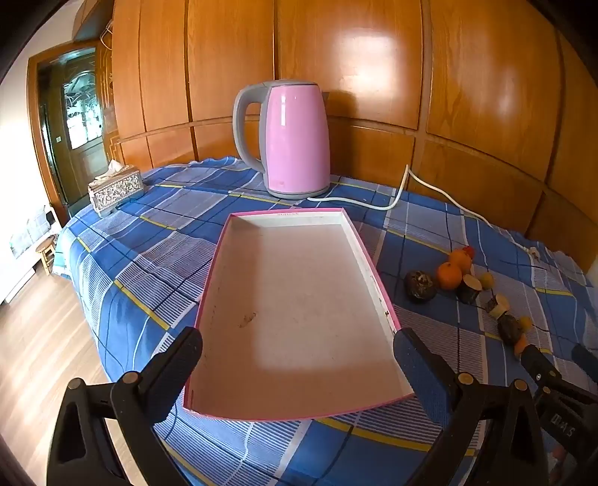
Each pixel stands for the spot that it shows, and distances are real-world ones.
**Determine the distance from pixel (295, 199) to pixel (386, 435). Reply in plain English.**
Around 41.5 centimeters.

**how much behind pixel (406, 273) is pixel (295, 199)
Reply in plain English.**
Around 18.0 centimeters, I think.

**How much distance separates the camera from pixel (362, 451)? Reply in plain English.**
Around 13.0 centimeters.

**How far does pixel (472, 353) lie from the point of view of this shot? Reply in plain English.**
Close to 18.7 centimeters.

